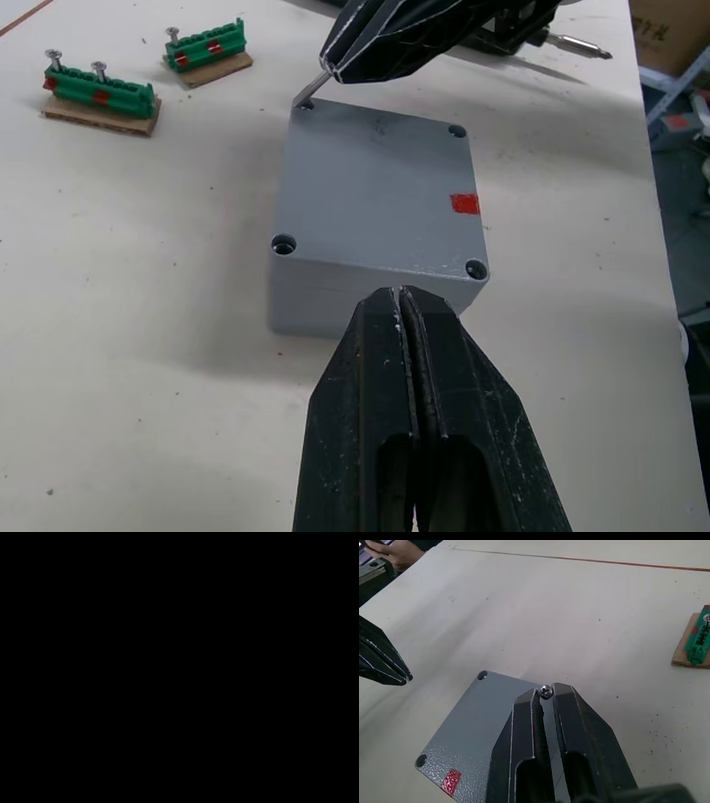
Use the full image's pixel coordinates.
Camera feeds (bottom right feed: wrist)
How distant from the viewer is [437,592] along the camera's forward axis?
0.426m

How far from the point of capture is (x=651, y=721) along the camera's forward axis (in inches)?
6.32

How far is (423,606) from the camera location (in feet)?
1.311

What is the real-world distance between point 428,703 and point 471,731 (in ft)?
0.419

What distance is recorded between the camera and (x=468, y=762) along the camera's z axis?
0.398 feet

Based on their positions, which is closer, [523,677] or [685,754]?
[685,754]

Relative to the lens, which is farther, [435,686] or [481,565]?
[481,565]

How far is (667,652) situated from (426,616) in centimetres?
32.5

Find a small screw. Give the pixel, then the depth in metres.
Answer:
[546,691], 0.114 metres

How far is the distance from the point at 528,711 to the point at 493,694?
68 millimetres

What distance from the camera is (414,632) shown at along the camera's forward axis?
346 millimetres

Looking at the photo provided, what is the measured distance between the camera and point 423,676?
27.2cm

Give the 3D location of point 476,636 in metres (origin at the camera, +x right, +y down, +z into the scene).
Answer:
(-0.068, -0.041, 0.294)

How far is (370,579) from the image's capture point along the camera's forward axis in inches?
8.47

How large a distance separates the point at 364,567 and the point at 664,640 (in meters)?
0.262

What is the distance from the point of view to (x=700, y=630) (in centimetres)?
17.7

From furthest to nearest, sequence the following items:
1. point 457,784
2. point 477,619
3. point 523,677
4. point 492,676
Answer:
1. point 477,619
2. point 523,677
3. point 492,676
4. point 457,784

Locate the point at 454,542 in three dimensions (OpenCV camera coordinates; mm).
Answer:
(-198, -319, 613)
